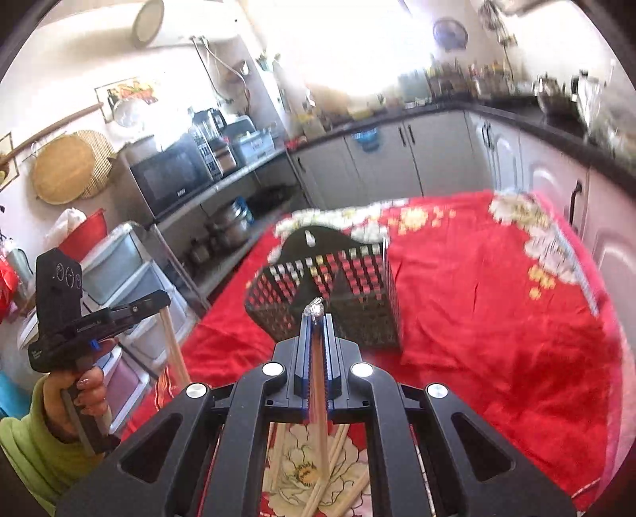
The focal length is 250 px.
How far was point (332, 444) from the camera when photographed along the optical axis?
212 mm

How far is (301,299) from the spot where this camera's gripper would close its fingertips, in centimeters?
16.4

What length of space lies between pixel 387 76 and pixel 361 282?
2036mm

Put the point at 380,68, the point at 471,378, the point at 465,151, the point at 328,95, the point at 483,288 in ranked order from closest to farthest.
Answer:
the point at 471,378 → the point at 483,288 → the point at 465,151 → the point at 380,68 → the point at 328,95

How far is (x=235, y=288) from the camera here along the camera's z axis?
58.6 centimetres

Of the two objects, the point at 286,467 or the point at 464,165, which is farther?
the point at 464,165

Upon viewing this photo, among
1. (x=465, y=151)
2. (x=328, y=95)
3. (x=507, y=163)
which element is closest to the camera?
(x=507, y=163)

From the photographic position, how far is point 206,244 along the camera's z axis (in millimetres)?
1277

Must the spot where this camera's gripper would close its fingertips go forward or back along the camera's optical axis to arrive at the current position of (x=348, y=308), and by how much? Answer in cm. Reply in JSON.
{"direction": "forward", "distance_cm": 12.6}

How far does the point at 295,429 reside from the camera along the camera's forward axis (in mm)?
241

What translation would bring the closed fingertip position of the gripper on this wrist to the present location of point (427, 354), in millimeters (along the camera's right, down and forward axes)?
(129, 73, 123)

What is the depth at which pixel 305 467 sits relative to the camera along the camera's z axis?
0.644ft

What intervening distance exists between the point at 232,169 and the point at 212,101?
85.4 cm

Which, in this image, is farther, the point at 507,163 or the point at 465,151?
the point at 465,151

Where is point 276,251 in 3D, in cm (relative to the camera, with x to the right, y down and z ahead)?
(-10.4, -2.5, 63.1)

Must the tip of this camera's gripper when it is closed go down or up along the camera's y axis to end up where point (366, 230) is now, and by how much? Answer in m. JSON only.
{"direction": "up", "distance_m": 0.105}

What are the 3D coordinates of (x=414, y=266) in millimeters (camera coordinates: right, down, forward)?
(166, 8, 390)

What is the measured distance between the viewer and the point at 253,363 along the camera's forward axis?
1.166 feet

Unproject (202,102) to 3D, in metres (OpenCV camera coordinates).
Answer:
(-0.855, -1.186, 1.394)

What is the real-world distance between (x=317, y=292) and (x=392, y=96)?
78.54 inches

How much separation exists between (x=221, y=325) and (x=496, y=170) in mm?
1257

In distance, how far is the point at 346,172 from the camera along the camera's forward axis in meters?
1.639

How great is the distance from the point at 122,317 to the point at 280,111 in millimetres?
2097

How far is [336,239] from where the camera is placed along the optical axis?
0.292 meters

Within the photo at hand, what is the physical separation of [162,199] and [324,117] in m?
1.513

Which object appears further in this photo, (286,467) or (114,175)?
(114,175)

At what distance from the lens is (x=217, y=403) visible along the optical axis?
0.066m
